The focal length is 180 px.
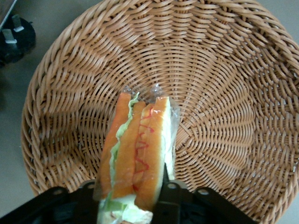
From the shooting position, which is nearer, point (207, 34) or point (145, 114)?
point (145, 114)

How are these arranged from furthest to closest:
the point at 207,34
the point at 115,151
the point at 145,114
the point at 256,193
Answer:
the point at 256,193 → the point at 207,34 → the point at 145,114 → the point at 115,151

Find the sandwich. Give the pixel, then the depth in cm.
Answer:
[140,149], 12.6 cm

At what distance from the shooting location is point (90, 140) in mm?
206

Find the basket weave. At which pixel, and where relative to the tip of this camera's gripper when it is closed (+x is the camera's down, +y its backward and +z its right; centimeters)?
(224, 93), offset (-7.7, -4.9, 9.9)

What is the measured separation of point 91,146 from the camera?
0.677 ft

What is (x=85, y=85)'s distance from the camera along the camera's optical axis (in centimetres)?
19.1

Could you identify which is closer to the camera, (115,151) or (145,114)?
(115,151)

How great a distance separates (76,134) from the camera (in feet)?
0.67

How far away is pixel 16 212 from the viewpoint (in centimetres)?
9.3

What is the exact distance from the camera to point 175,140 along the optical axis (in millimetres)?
205

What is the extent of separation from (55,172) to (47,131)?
45 mm

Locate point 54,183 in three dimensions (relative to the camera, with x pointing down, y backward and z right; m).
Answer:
(0.068, -0.177, -0.094)

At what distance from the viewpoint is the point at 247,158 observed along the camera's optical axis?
236mm

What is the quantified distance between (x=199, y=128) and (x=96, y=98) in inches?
4.90

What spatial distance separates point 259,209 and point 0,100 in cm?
31.9

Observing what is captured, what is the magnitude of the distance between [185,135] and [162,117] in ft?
0.25

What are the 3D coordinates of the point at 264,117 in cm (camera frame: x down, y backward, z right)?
(0.4, -22.0, 13.9)

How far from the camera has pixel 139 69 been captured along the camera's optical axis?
20.1cm
